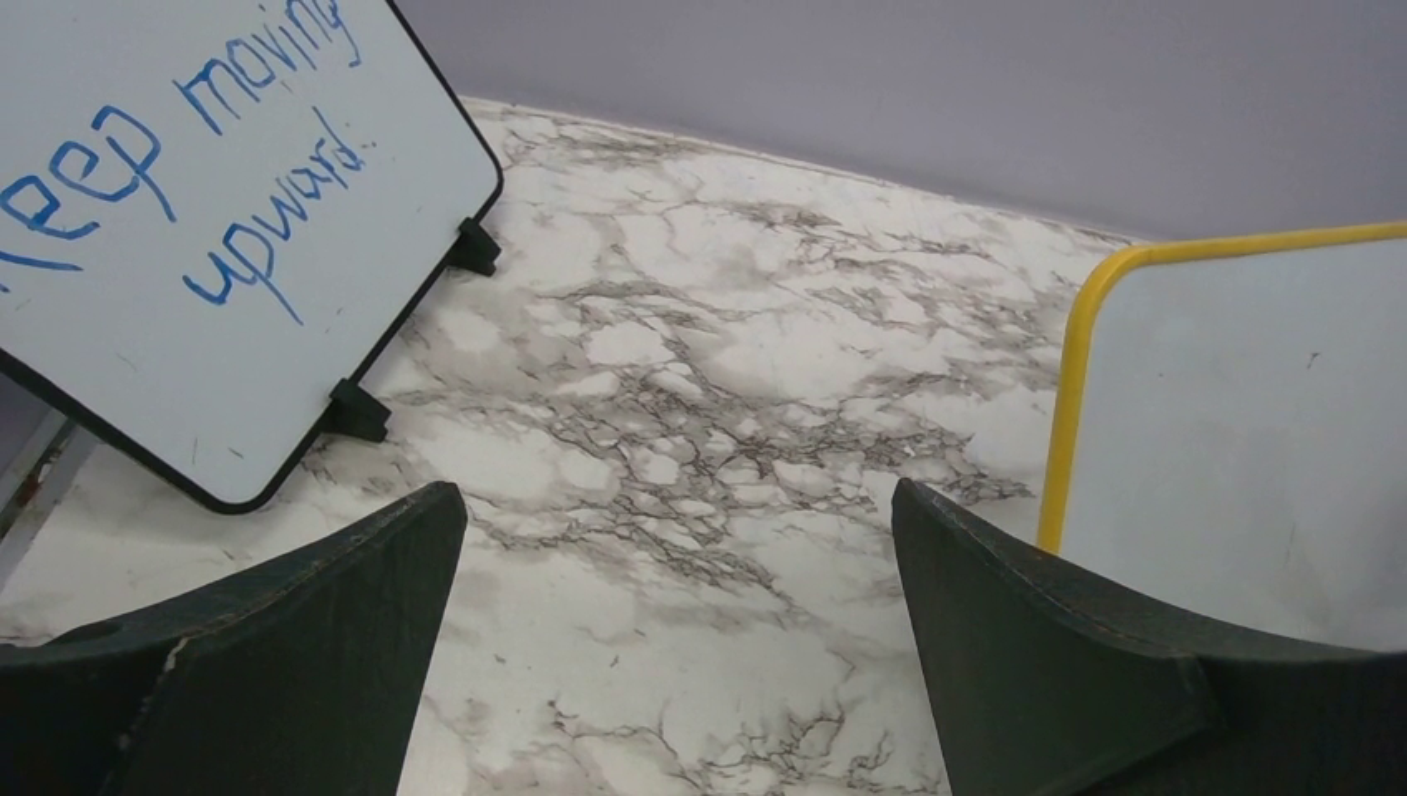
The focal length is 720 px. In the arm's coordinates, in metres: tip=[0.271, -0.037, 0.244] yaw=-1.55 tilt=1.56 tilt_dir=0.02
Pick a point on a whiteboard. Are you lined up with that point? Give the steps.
Whiteboard: pixel (251, 169)
Spot straight below the gripper: (575, 764)
Error right in the image ≈ -0.194 m
Error up in the image ≈ 0.234 m
Image right, in the arm's axes = (cos(yaw), sin(yaw)) = (cos(-1.55), sin(-1.55)) = (0.021, -1.000)
Image up, in the arm's axes = (-sin(yaw), cos(yaw)) = (1.000, 0.021)
Move = error right × image right + error up × image up = -0.194 × (0.021, -1.000) + 0.234 × (1.000, 0.021) = (0.230, 0.199) m
New position = tip + move = (0.271, -0.037) + (0.230, 0.199) = (0.501, 0.162) m
Distance to move = √(0.230² + 0.199²) = 0.304 m
Lined up (within 0.02 m)? 0.304 ≥ 0.02, so no
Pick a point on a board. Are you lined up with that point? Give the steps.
Board: pixel (1223, 498)
Spot straight below the gripper: (575, 764)
Error right in the image ≈ 0.229 m
Error up in the image ≈ 0.066 m
Image right, in the arm's axes = (cos(yaw), sin(yaw)) = (cos(-1.55), sin(-1.55)) = (0.021, -1.000)
Image up, in the arm's axes = (-sin(yaw), cos(yaw)) = (1.000, 0.021)
Move = error right × image right + error up × image up = 0.229 × (0.021, -1.000) + 0.066 × (1.000, 0.021) = (0.071, -0.228) m
New position = tip + move = (0.271, -0.037) + (0.071, -0.228) = (0.342, -0.265) m
Distance to move = √(0.071² + (-0.228)²) = 0.239 m
Lined up (within 0.02 m)? 0.239 ≥ 0.02, so no
